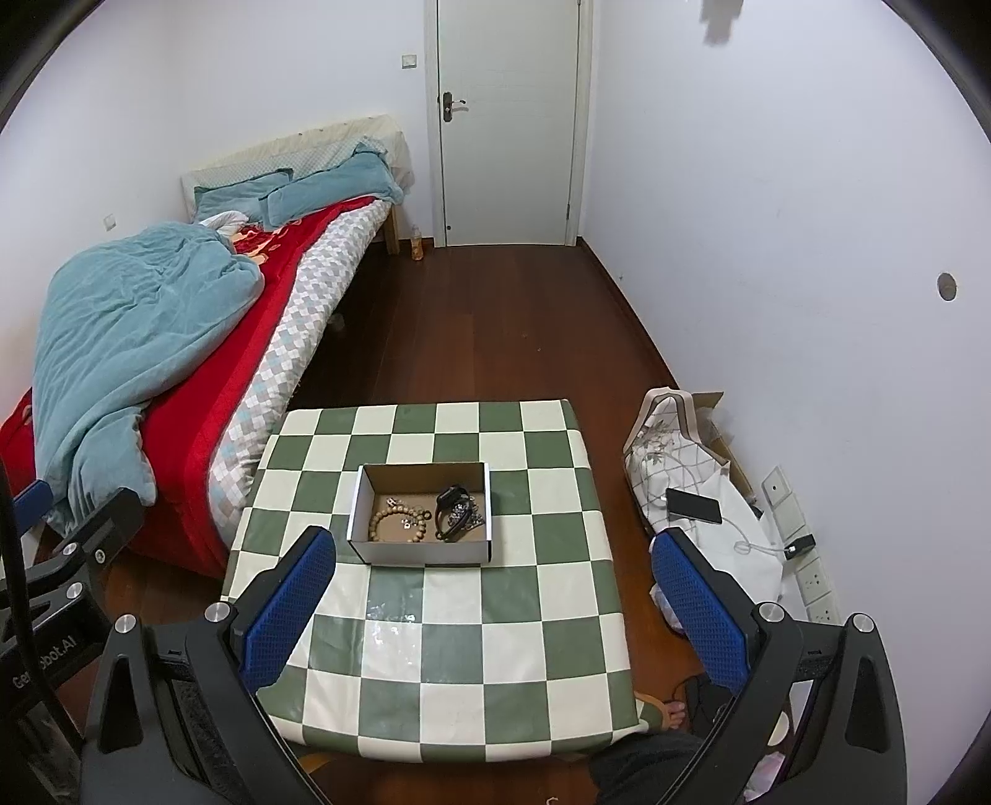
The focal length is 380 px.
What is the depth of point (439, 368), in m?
1.464
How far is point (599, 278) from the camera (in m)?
2.027
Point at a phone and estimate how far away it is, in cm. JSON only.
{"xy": [682, 504], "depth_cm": 80.7}
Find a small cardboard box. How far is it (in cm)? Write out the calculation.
Pixel: (418, 485)
Opposite edges: (418, 464), (420, 566)
Apparent span = √((420 − 418)² + (566 − 464)²) = 102 px
Physical span ≈ 14.2 cm
Distance = focal length × physical span / apparent span = 380 × 14.2 / 102 = 52.9 cm
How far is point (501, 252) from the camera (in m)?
2.261
